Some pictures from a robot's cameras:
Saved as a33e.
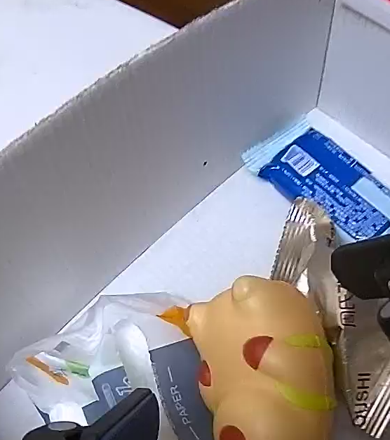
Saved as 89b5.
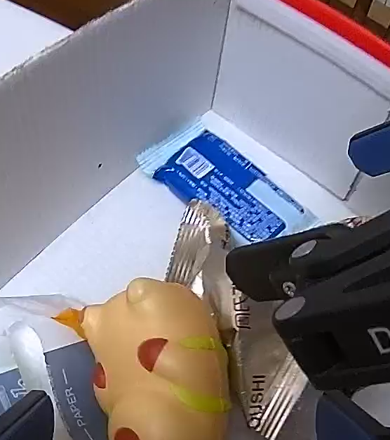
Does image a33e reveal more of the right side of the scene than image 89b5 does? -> no
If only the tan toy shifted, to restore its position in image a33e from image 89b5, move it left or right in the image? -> right
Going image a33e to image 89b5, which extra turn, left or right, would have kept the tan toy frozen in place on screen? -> left
